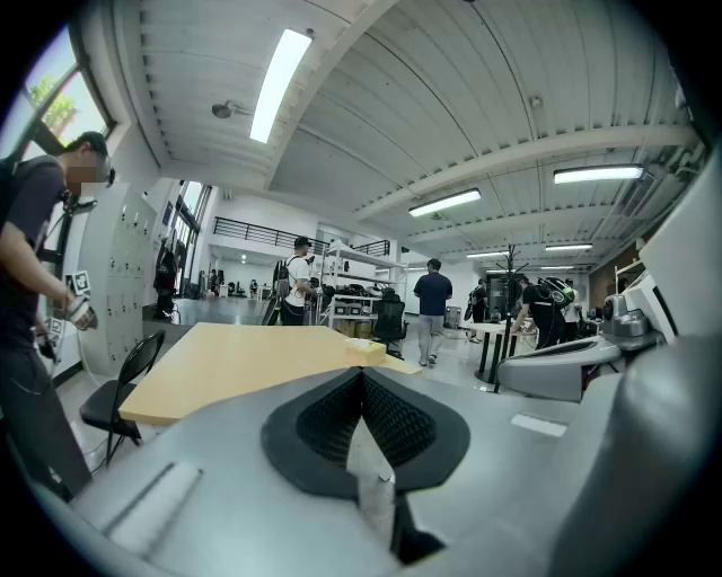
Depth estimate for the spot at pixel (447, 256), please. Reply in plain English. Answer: It's about 5.5 m away.
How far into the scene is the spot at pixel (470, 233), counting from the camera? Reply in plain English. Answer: I'd say 4.1 m.
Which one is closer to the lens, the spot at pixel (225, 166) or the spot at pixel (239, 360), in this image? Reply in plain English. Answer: Closer: the spot at pixel (239, 360)
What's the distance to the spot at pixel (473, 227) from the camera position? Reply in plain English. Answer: 3.5 m from the camera.
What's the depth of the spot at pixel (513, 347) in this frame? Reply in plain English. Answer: Roughly 2.0 m from the viewpoint.
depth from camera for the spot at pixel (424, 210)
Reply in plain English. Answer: That's 2.6 m.
